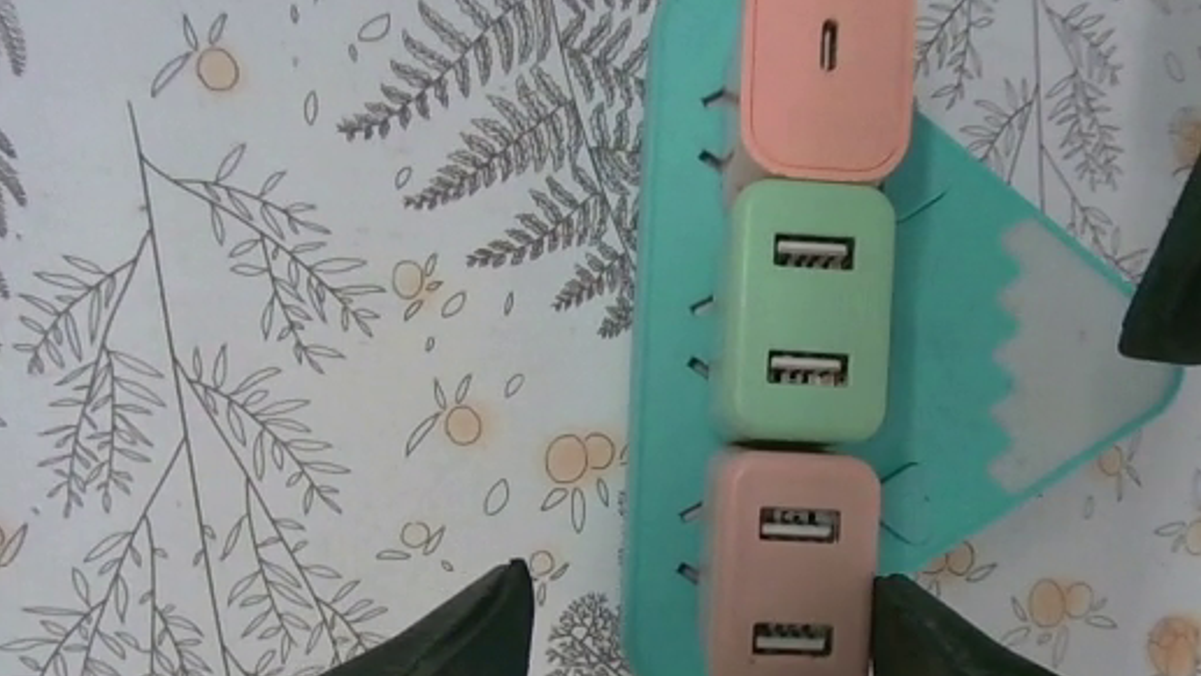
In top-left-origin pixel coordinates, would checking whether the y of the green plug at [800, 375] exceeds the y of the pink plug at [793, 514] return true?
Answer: no
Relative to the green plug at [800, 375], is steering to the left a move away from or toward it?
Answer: away from
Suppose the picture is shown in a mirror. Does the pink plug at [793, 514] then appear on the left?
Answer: yes
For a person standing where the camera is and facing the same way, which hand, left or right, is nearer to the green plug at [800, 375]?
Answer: right
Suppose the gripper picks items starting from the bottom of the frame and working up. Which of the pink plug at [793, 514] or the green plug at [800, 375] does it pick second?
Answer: the green plug
